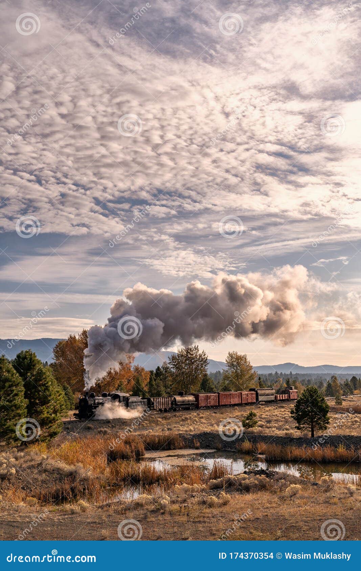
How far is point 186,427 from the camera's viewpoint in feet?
149

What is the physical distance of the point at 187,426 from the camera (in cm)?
4650

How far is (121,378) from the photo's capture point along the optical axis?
71.7 metres

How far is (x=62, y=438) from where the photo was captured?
1369 inches

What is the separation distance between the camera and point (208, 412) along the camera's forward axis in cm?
5800

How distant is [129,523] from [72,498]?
8037 mm

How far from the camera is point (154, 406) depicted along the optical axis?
53.9 m

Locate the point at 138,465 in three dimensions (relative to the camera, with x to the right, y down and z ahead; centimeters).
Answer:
(-258, 1120, 2597)

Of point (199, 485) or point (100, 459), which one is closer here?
point (199, 485)

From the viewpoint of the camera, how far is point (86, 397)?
45500 millimetres

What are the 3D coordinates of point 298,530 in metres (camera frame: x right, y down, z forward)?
(3.77, 7.85, 13.41)

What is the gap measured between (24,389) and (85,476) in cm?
863

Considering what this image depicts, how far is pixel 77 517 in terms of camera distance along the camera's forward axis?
1605 cm

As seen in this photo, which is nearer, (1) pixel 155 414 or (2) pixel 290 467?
(2) pixel 290 467

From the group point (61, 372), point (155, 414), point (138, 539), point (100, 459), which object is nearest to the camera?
point (138, 539)

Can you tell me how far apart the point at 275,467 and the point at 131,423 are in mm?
19786

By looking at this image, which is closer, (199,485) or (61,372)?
(199,485)

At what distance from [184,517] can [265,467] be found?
1472 centimetres

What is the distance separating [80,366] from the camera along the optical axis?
7075 cm

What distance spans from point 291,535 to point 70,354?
2485 inches

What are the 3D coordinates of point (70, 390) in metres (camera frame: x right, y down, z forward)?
(-17.65, 16.81, 67.00)

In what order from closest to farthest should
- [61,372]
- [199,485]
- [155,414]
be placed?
[199,485] < [155,414] < [61,372]

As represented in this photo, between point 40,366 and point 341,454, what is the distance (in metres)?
23.2
